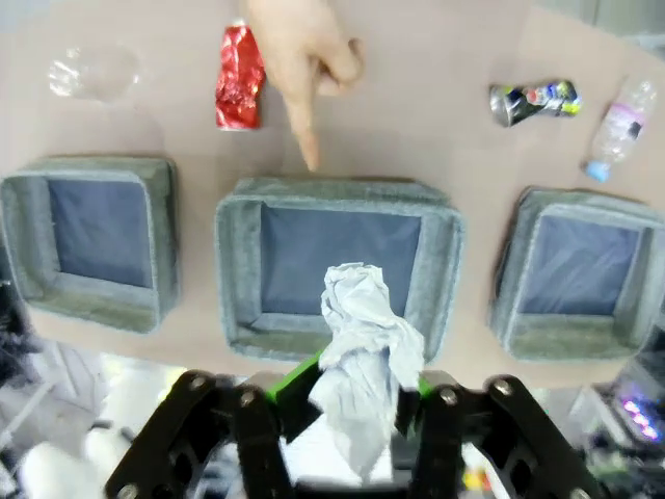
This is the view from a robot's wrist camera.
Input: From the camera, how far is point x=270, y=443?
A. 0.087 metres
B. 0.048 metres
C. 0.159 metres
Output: A.
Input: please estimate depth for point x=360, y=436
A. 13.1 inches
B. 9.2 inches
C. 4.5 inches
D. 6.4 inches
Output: C.
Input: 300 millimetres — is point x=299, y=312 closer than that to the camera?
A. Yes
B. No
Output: B.
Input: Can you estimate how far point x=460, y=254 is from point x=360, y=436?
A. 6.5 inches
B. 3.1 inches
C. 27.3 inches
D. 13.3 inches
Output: D.
